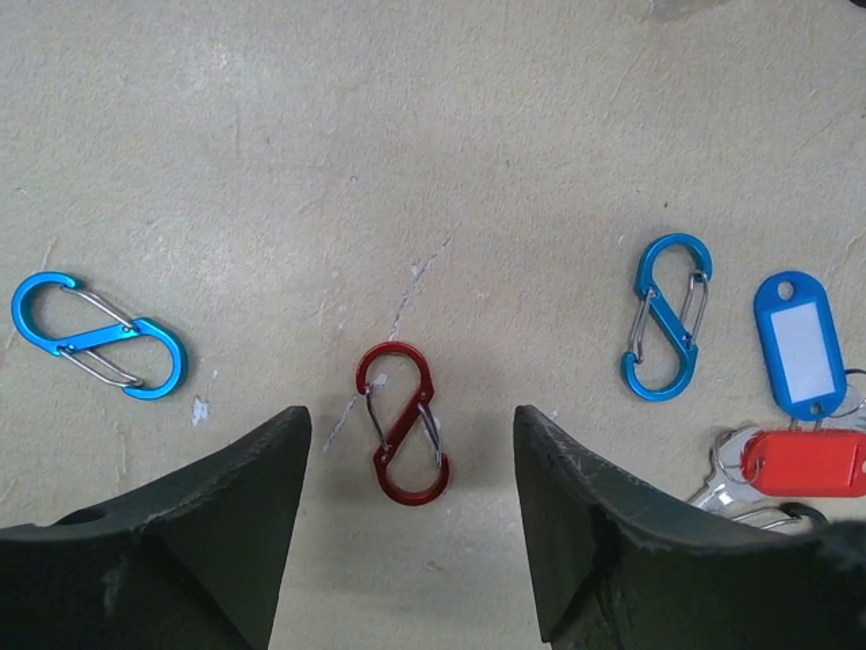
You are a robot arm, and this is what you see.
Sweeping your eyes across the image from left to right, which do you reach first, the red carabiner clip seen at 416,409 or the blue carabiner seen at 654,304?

The red carabiner clip

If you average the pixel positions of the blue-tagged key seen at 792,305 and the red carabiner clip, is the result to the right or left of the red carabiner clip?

Right

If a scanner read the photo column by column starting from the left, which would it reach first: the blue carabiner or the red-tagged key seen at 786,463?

The blue carabiner

